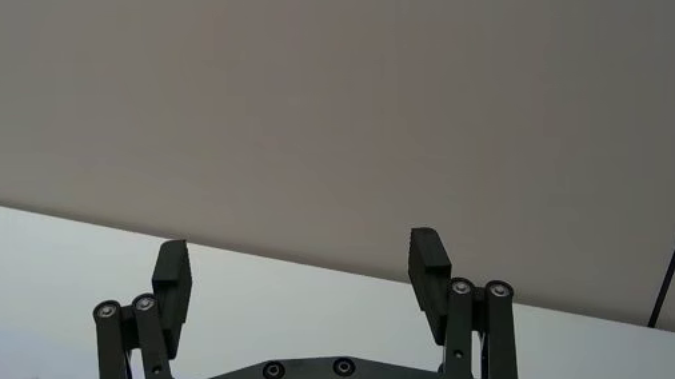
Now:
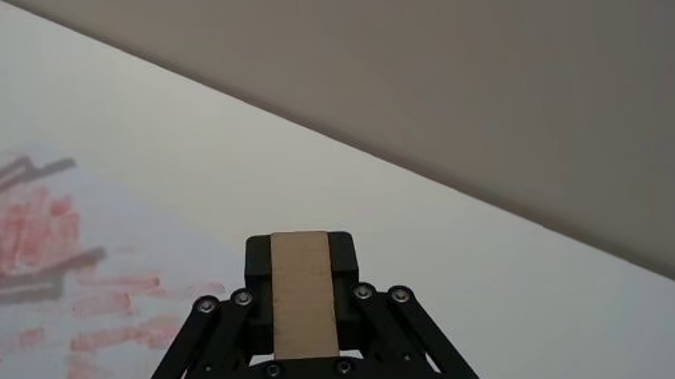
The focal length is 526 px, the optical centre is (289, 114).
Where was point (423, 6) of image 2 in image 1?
[259, 123]
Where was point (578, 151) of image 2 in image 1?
[395, 212]
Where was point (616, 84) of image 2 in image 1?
[405, 157]
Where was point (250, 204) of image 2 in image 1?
hidden
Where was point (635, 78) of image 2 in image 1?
[414, 149]
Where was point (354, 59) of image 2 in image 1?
[214, 174]
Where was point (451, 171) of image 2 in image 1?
[309, 252]
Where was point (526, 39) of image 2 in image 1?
[337, 135]
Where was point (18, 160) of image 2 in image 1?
out of view
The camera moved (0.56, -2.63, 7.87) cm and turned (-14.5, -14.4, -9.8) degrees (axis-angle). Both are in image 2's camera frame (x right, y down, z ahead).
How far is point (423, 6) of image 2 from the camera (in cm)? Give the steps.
Match in image 1: (259, 123)
Lens distortion: small
Without the rotation = (259, 123) rotated by (14.5, 14.4, 9.8) degrees = (404, -7)
Parallax in x = 404 − 423 = -19 px
Pixels from centre = 404 − 289 = 115 px
Depth = (focal length × move right − pixels from centre × move ahead) ÷ parallax = (526 × 0.56 − 115 × 7.87) ÷ (-19) = (294.56 − 905.05) ÷ (-19) = -610.49 ÷ (-19) = 32.1 cm
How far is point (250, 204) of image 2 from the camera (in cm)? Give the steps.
Match in image 1: hidden, so can't triangulate
Depth by eye ≈ 34.5 cm
